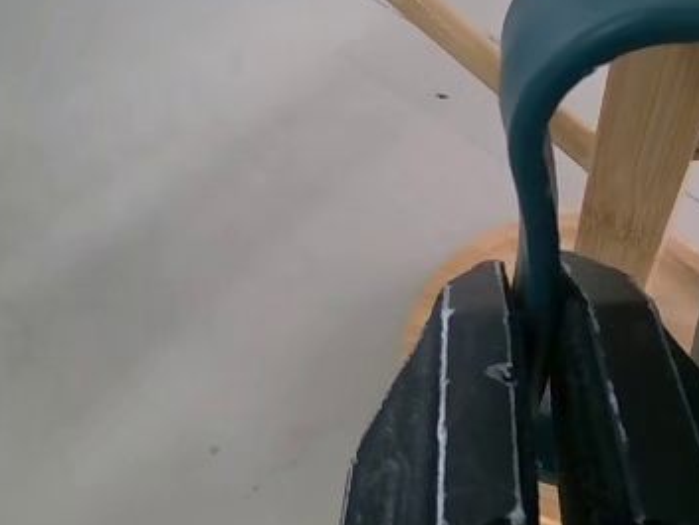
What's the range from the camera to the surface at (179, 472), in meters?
Close to 0.257 meters.

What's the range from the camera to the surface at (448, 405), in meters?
Close to 0.067 meters.

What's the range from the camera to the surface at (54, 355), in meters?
Close to 0.285 meters.

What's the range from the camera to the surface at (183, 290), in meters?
Close to 0.294 meters.

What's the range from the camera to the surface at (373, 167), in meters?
Close to 0.317 meters.

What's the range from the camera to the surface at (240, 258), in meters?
Close to 0.299 meters.

